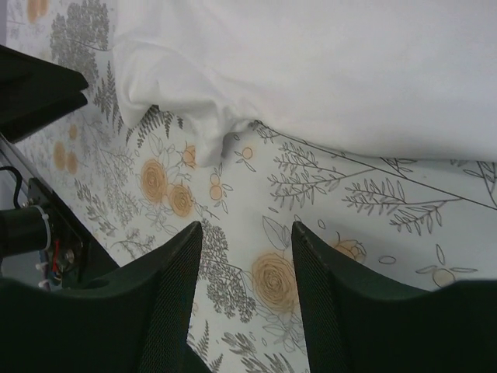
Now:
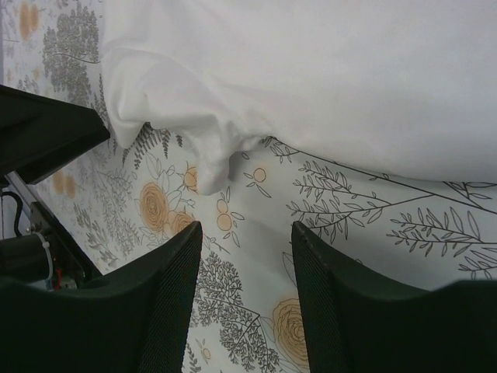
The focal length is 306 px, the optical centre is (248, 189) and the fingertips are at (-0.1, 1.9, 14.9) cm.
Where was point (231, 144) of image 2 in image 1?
[226, 125]
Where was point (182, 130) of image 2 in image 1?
[185, 114]
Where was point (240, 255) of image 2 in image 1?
[228, 220]
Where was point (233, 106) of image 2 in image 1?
[229, 94]
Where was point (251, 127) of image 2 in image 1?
[242, 112]
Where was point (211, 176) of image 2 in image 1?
[208, 150]
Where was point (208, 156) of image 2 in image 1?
[206, 135]
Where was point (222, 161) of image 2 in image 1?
[218, 139]
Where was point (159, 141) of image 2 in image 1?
[162, 123]
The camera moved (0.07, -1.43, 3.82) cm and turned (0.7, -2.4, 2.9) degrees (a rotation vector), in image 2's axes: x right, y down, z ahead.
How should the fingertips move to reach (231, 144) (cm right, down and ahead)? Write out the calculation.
Same point in image 1: (226, 125)
Lens distortion: small
Corrected for the turn = (226, 125) rotated by (-0.7, 2.4, -2.9) degrees = (236, 130)
Parallax in y = 130 − 144 = -14 px
Pixels from centre = 130 − 189 = -59 px
Depth = (focal length × move down − pixels from centre × move ahead) ÷ parallax = (306 × (-1.43) − (-59) × 3.82) ÷ (-14) = (-437.58 − (-225.38)) ÷ (-14) = -212.2 ÷ (-14) = 15.2 cm
Right of the camera = (x − centre x) × depth ÷ focal length = (231 − 248) × 15.2 ÷ 306 = -0.8 cm
Down from the camera = (y − centre y) × depth ÷ focal length = (144 − 189) × 15.2 ÷ 306 = -2.2 cm
Offset = (right, down, depth) − fingertips = (-0.8, -2.2, 15.2) − (-0.1, 1.9, 14.9) = (-0.7, -4.1, 0.3) cm
Between the fingers? no
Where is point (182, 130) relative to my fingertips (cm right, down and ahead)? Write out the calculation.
Same point in image 1: (185, 114)
Lens distortion: small
Corrected for the turn = (185, 114) rotated by (-0.7, 2.4, -2.9) degrees = (195, 121)
Parallax in x = 195 − 182 = 13 px
Pixels from centre = 195 − 248 = -53 px
Depth = (focal length × move right − pixels from centre × move ahead) ÷ parallax = (306 × 0.07 − (-53) × 3.82) ÷ 13 = (21.42 − (-202.46)) ÷ 13 = 223.88 ÷ 13 = 17.2 cm
Right of the camera = (x − centre x) × depth ÷ focal length = (182 − 248) × 17.2 ÷ 306 = -3.7 cm
Down from the camera = (y − centre y) × depth ÷ focal length = (130 − 189) × 17.2 ÷ 306 = -3.3 cm
Offset = (right, down, depth) − fingertips = (-3.7, -3.3, 17.2) − (-0.1, 1.9, 14.9) = (-3.6, -5.2, 2.3) cm
Between the fingers? no
